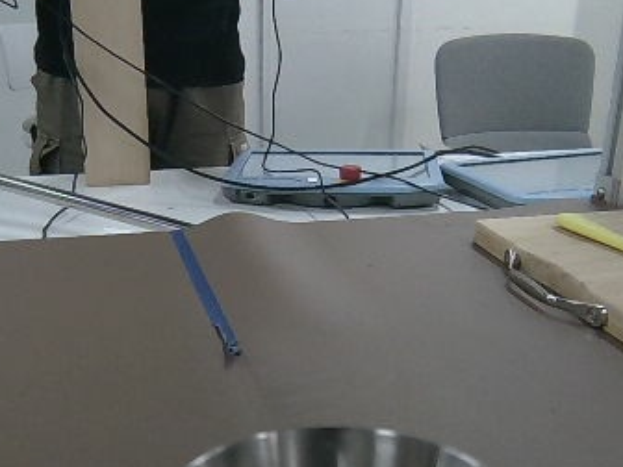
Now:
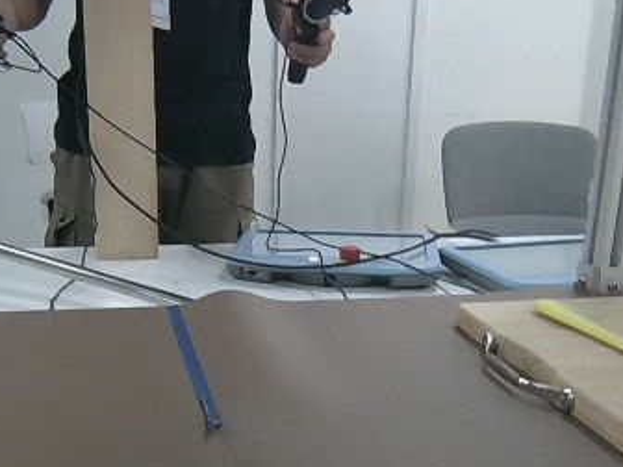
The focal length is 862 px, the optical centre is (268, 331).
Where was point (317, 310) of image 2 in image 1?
[330, 230]
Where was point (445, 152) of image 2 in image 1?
[439, 68]
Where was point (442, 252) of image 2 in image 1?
[443, 170]
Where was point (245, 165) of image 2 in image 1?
[235, 85]
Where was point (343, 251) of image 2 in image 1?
[343, 170]
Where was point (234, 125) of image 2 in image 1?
[223, 43]
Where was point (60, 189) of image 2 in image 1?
[43, 115]
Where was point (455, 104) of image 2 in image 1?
[447, 18]
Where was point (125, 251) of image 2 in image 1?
[115, 176]
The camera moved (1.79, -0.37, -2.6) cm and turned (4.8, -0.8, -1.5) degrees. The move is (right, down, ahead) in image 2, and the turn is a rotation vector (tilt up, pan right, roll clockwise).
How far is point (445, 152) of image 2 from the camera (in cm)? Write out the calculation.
In image 1: (439, 68)
Lens distortion: small
Corrected for the turn = (439, 68) rotated by (-4.8, 0.8, 1.5) degrees = (454, 149)
Disparity in x = 454 - 445 = 9 px, too small to triangulate
Estimated depth: about 228.0 cm
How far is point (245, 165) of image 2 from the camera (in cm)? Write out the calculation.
In image 1: (235, 85)
Lens distortion: small
Corrected for the turn = (235, 85) rotated by (-4.8, 0.8, 1.5) degrees = (253, 161)
Disparity in x = 253 - 245 = 8 px, too small to triangulate
Estimated depth: about 160.3 cm
